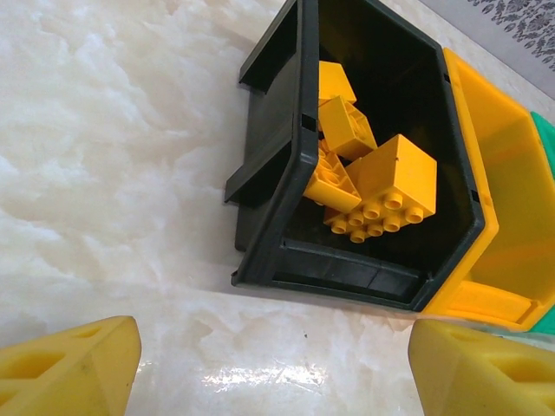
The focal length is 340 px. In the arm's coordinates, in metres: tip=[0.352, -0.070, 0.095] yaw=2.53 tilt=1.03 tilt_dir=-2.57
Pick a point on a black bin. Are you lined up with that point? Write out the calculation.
Black bin: pixel (277, 156)
Spot straight below the gripper: (179, 352)
Offset right in the image: about 0.012 m
Offset up in the image: about 0.075 m
Image right, in the arm's axes = (cos(yaw), sin(yaw)) = (cos(2.53), sin(2.53)) = (-0.819, 0.574)
Image up, in the arm's axes = (-sin(yaw), cos(yaw)) = (-0.574, -0.819)
Move = offset right * image right + offset up * image up = 0.012 * (-0.819, 0.574) + 0.075 * (-0.574, -0.819) = (-0.053, -0.055) m
Goal = tip + move = (0.352, -0.070) + (-0.053, -0.055) = (0.299, -0.125) m
Distance to move = sqrt((-0.053)^2 + (-0.055)^2) = 0.076 m
Lined up (within 0.02 m)? 0.076 >= 0.02, so no
